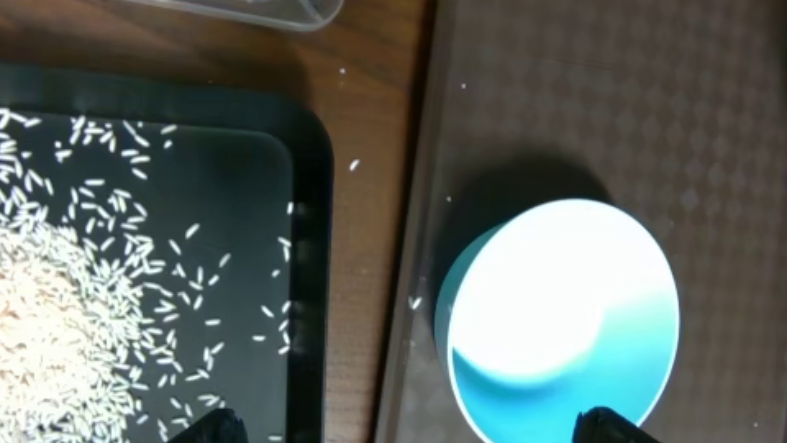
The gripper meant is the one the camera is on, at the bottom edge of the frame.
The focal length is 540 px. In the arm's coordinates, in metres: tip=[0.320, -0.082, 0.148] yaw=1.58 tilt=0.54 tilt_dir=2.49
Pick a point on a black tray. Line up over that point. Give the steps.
Black tray: pixel (248, 159)
Going straight down, the gripper lands at: (287, 309)
Gap right in the image: about -0.017 m
Gap up in the image: about 0.065 m
Image right, in the arm's axes = (cos(yaw), sin(yaw)) = (cos(1.58), sin(1.58)) = (-0.009, 1.000)
Image up, in the arm's axes = (-sin(yaw), cos(yaw)) = (-1.000, -0.009)
Move = gap right * image right + gap up * image up = -0.017 * (-0.009, 1.000) + 0.065 * (-1.000, -0.009) = (-0.065, -0.018) m
Target = tip + move = (0.320, -0.082) + (-0.065, -0.018) = (0.255, -0.100) m
Distance to move = sqrt((-0.065)^2 + (-0.018)^2) = 0.067 m
Lined up to begin with (within 0.02 m)? 0.067 >= 0.02, so no
